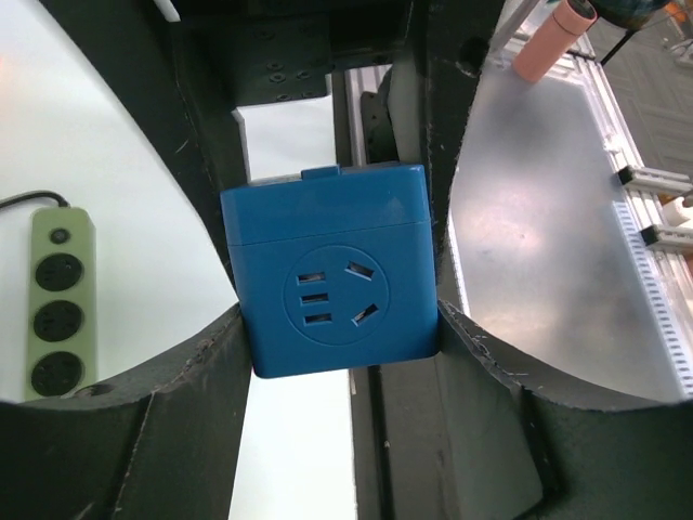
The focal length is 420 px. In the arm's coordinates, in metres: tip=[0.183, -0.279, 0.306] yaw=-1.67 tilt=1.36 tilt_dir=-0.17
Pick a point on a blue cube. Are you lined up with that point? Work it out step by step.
Blue cube: at (330, 244)
Where the gripper would land if it went straight down: (344, 313)
Offset right in the picture ≈ -0.011 m
Offset up in the picture ≈ 0.013 m
Picture right, in the arm's axes = (cos(yaw), sin(yaw)) = (cos(-1.67), sin(-1.67)) = (-0.099, -0.995)
Picture up, in the arm's axes = (-sin(yaw), cos(yaw)) = (0.995, -0.099)
Move = offset right * picture right + offset up * picture up = -0.011 * (-0.099, -0.995) + 0.013 * (0.995, -0.099) = (0.014, 0.010) m
Target = tip + move = (0.183, -0.279) + (0.014, 0.010) = (0.197, -0.269) m
Length of the move = sqrt(0.014^2 + 0.010^2) = 0.017 m
Lined up (within 0.02 m)? 0.017 < 0.02, so yes
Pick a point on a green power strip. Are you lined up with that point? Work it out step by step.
Green power strip: at (61, 343)
Where the gripper would land if it went straight down: (344, 313)
Offset right in the picture ≈ -0.170 m
Offset up in the picture ≈ 0.048 m (as if seen from straight overhead; perspective puts the point's pixel below the landing spot)
Picture right, in the arm's axes = (cos(yaw), sin(yaw)) = (cos(-1.67), sin(-1.67)) = (-0.099, -0.995)
Picture up, in the arm's axes = (-sin(yaw), cos(yaw)) = (0.995, -0.099)
Move = offset right * picture right + offset up * picture up = -0.170 * (-0.099, -0.995) + 0.048 * (0.995, -0.099) = (0.065, 0.164) m
Target = tip + move = (0.183, -0.279) + (0.065, 0.164) = (0.248, -0.115) m
Length of the move = sqrt(0.065^2 + 0.164^2) = 0.176 m
Lined up (within 0.02 m)? 0.176 >= 0.02, so no
